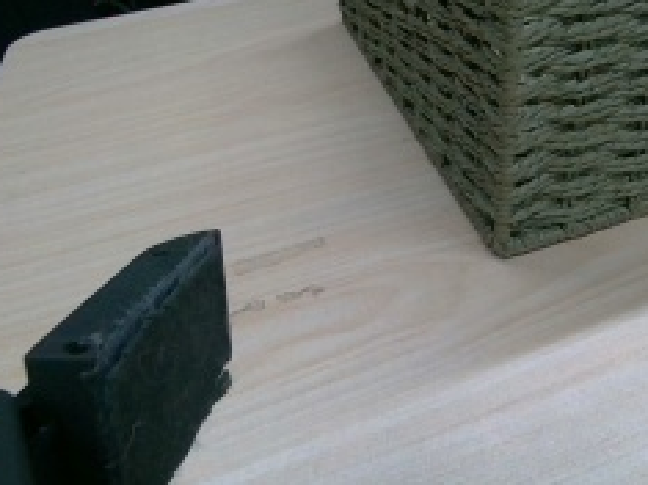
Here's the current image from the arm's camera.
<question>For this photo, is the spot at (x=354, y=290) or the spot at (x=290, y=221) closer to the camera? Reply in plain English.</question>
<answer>In the comparison between the spot at (x=354, y=290) and the spot at (x=290, y=221), the closer to the camera is the spot at (x=354, y=290).</answer>
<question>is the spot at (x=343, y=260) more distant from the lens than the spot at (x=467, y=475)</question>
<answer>Yes.</answer>
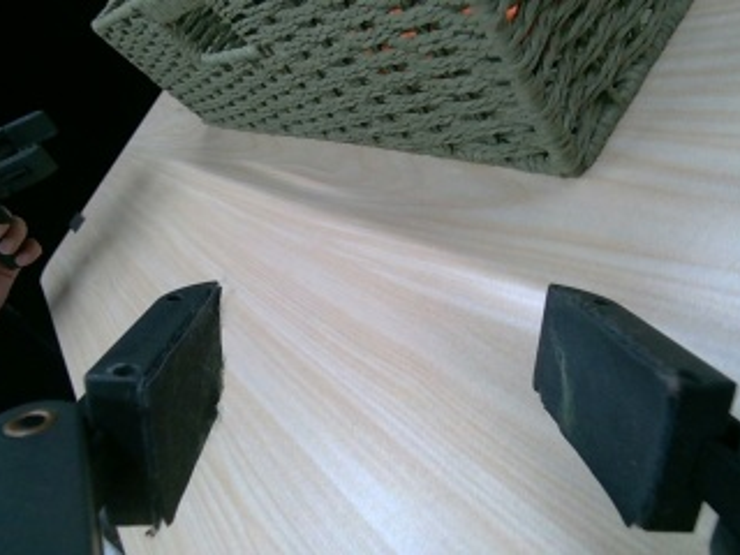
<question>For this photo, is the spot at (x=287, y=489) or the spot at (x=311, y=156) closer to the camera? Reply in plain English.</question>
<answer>In the comparison between the spot at (x=287, y=489) and the spot at (x=311, y=156), the closer to the camera is the spot at (x=287, y=489).</answer>
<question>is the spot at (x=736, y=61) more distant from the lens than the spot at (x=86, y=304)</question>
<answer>No.</answer>
